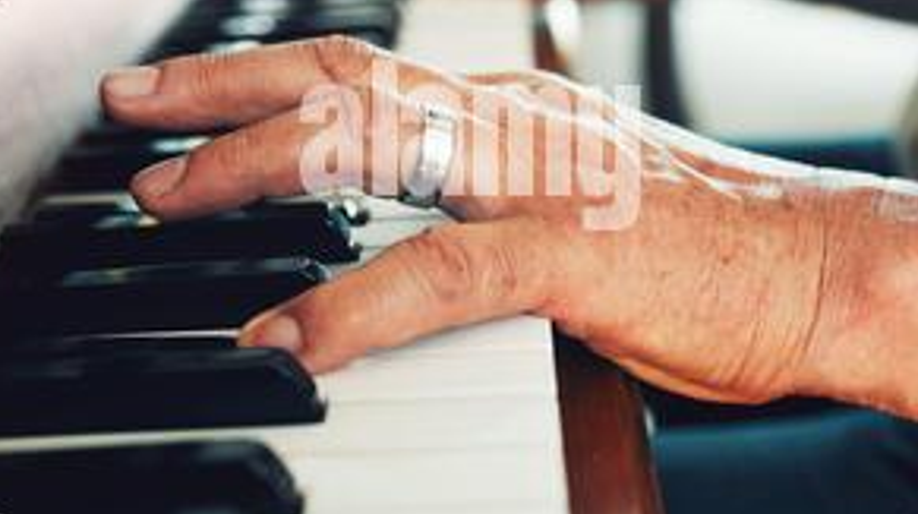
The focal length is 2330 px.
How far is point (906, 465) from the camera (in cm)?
61.5
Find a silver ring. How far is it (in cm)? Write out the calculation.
Pixel: (433, 159)
Endpoints: (421, 209), (443, 108)
Apparent span = √((443 − 421)² + (209 − 108)²) = 103 px
Real span ≈ 2.1 cm
Depth = focal length × real span ÷ apparent span = 2330 × 2.1 ÷ 103 = 47.5 cm
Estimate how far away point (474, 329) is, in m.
0.470
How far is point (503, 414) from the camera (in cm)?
43.9
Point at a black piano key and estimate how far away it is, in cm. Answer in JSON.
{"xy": [58, 487], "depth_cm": 41.2}
